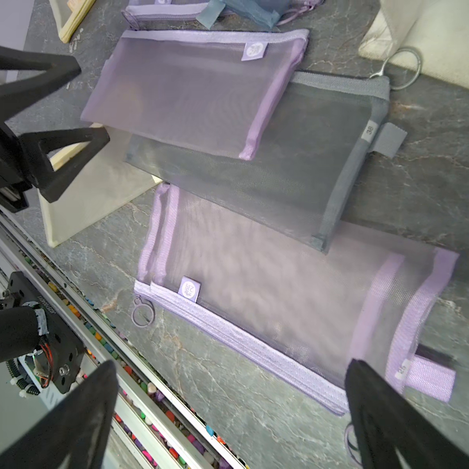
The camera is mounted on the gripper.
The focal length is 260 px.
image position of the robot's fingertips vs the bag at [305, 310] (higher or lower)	lower
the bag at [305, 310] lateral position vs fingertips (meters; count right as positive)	0.06
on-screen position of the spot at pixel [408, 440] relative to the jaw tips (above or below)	below
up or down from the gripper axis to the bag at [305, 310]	down
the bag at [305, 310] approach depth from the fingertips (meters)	0.10
